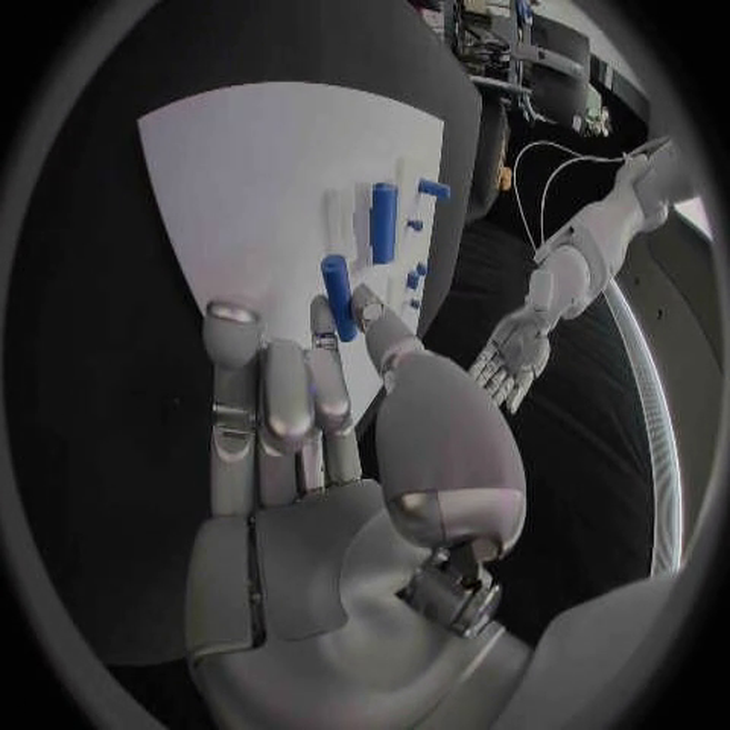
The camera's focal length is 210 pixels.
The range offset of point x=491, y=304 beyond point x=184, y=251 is 121.5 centimeters.
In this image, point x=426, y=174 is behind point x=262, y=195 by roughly 14.6 centimeters.
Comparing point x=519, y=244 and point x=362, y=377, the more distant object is point x=519, y=244.
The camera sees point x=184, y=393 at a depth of 11.0 centimeters.
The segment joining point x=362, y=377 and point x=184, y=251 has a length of 28.1 centimeters.
